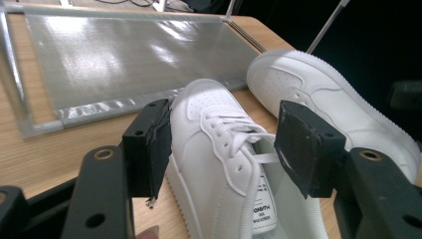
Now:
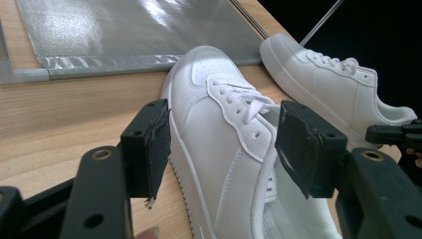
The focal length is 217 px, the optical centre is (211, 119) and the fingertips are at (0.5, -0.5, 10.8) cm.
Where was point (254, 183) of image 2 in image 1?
[239, 217]
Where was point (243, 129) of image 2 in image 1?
[228, 163]
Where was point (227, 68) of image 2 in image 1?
[222, 98]
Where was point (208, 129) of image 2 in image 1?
[201, 163]
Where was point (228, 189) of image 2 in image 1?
[218, 223]
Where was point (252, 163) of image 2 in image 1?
[236, 197]
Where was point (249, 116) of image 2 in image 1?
[233, 149]
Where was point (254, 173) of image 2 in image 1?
[238, 207]
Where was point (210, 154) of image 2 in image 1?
[203, 188]
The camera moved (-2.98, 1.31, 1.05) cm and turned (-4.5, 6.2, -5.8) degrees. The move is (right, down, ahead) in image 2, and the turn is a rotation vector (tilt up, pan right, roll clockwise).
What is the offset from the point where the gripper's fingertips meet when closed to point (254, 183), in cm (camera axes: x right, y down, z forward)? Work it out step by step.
In image 1: (239, 217)
Lens distortion: small
With the camera's turn undone = (239, 217) rotated by (4.5, -6.2, 5.8) degrees = (206, 198)
Disparity in x = 206 - 254 = -48 px
Pixels from centre = 206 - 211 = -5 px
Depth = (focal length · move right - pixels from centre · move ahead) / disparity = (217 · (-2.98) - (-5) · 1.05) / (-48) = (-646.66 - (-5.25)) / (-48) = -641.41 / (-48) = 13.4 cm
Right of the camera = (x - centre x) · depth / focal length = (254 - 211) · 13.4 / 217 = 2.7 cm
Down from the camera = (y - centre y) · depth / focal length = (183 - 119) · 13.4 / 217 = 4.0 cm
From the fingertips = (right, down, depth) - fingertips = (2.7, 4.0, 13.4) - (0.5, -0.5, 10.8) = (2.2, 4.5, 2.6) cm
Between the fingers? no
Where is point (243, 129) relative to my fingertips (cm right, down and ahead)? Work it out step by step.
In image 1: (228, 163)
Lens distortion: small
With the camera's turn undone = (228, 163) rotated by (4.5, -6.2, 5.8) degrees = (201, 146)
Disparity in x = 201 - 243 = -42 px
Pixels from centre = 201 - 211 = -10 px
Depth = (focal length · move right - pixels from centre · move ahead) / disparity = (217 · (-2.98) - (-10) · 1.05) / (-42) = (-646.66 - (-10.5)) / (-42) = -636.16 / (-42) = 15.1 cm
Right of the camera = (x - centre x) · depth / focal length = (243 - 211) · 15.1 / 217 = 2.2 cm
Down from the camera = (y - centre y) · depth / focal length = (129 - 119) · 15.1 / 217 = 0.7 cm
From the fingertips = (right, down, depth) - fingertips = (2.2, 0.7, 15.1) - (0.5, -0.5, 10.8) = (1.7, 1.2, 4.3) cm
Between the fingers? no
